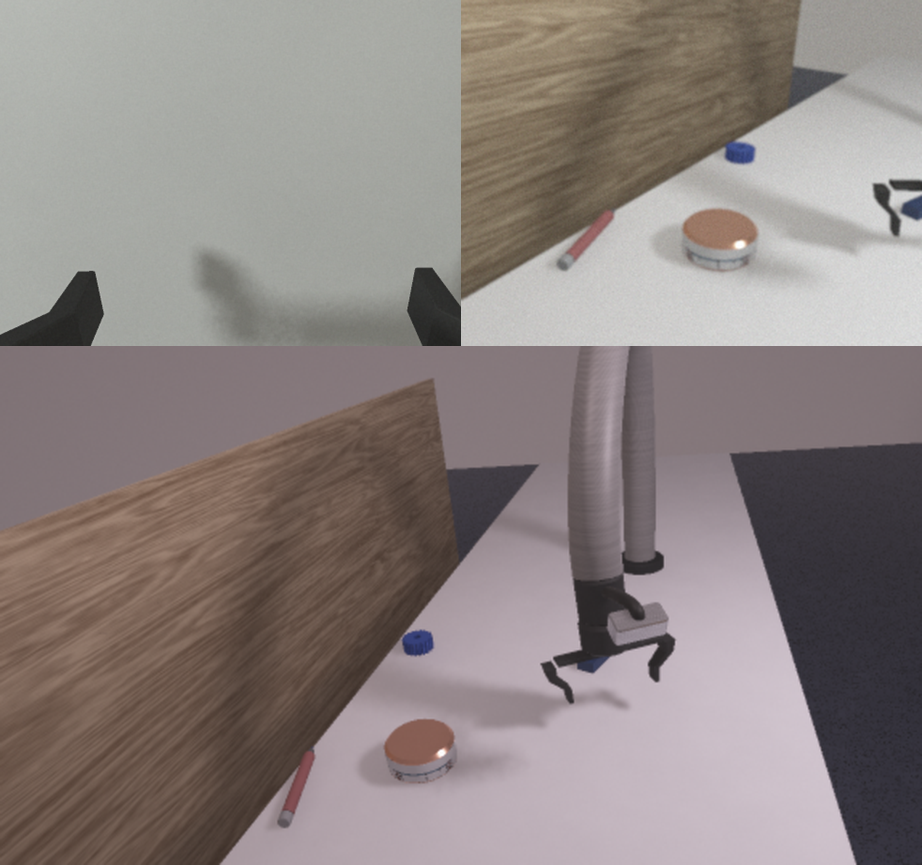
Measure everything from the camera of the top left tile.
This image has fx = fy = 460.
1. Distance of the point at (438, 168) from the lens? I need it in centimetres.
Approximately 17.2 centimetres.
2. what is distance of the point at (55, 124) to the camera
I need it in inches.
I'd estimate 7.2 inches.
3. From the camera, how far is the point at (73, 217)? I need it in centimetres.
The point at (73, 217) sits about 19.6 centimetres away.
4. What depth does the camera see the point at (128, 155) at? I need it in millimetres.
Roughly 184 millimetres.
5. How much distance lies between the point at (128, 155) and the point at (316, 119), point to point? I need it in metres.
About 0.075 metres, straight-line.
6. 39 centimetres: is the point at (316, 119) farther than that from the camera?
no
